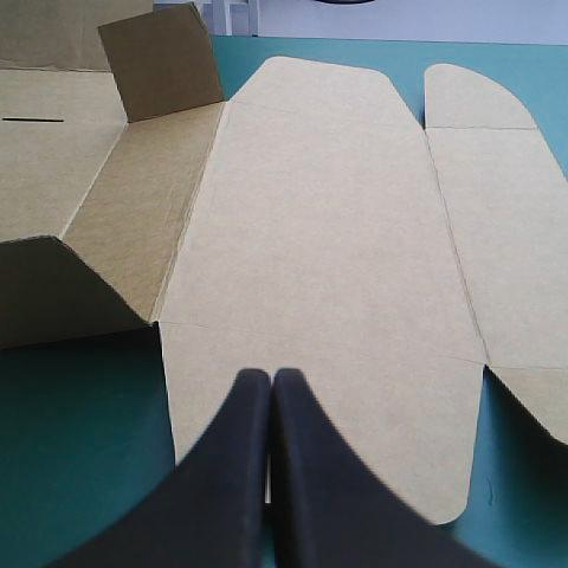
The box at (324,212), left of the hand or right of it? right
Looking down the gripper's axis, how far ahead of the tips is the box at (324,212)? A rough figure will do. 29 centimetres
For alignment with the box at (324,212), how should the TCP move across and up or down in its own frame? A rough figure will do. right by 4 centimetres, down by 4 centimetres
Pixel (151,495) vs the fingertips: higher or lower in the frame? lower
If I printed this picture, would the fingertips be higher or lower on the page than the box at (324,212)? lower
